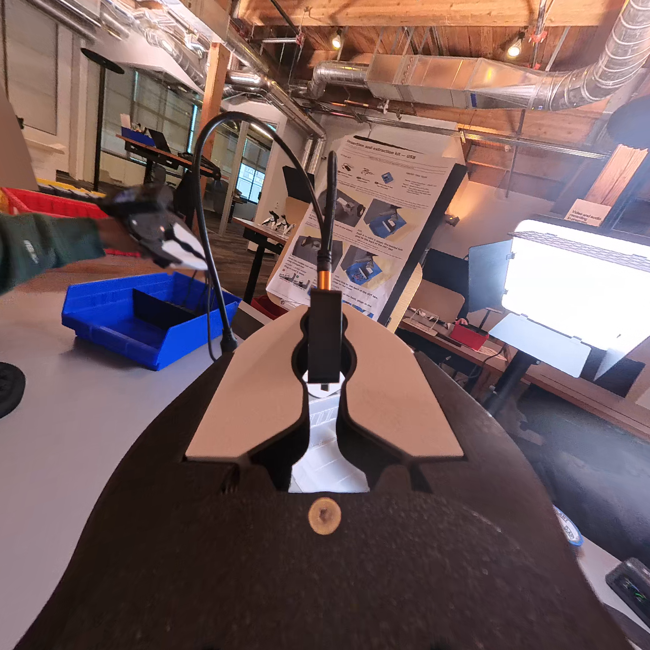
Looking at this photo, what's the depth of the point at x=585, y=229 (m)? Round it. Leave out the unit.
0.4
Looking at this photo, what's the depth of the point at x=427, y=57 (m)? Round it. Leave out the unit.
2.8
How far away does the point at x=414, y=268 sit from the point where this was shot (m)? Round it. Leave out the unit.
0.6
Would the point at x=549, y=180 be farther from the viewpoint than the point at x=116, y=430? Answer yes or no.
Yes
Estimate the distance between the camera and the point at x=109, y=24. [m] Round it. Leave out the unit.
4.3
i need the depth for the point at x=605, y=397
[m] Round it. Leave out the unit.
1.7
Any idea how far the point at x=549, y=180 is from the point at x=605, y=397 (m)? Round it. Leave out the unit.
4.5
